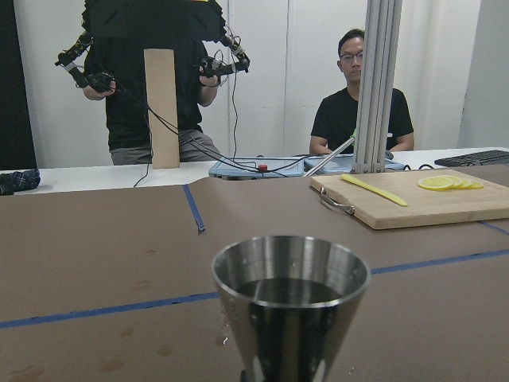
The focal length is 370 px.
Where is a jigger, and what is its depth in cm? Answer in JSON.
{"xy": [290, 290], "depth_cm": 13.3}
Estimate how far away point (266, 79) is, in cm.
264.1
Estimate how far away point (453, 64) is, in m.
2.43
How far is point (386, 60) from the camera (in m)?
0.73
